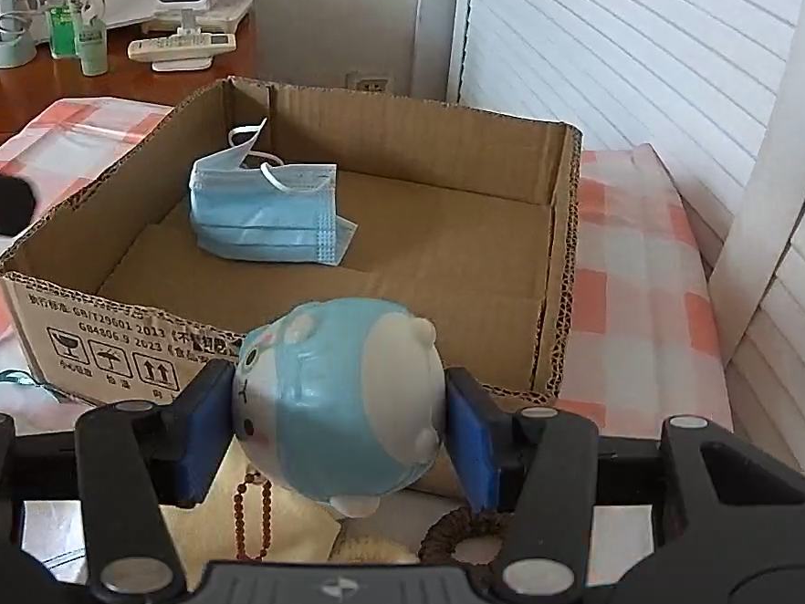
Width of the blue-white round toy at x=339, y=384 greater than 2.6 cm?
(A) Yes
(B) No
A
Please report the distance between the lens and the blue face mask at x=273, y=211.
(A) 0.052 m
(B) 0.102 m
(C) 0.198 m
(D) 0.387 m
D
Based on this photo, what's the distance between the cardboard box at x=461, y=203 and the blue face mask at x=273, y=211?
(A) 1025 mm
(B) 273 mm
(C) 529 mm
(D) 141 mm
D
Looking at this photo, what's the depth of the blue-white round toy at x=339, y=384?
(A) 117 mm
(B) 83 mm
A
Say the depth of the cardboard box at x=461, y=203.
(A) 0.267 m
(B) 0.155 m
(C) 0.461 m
C
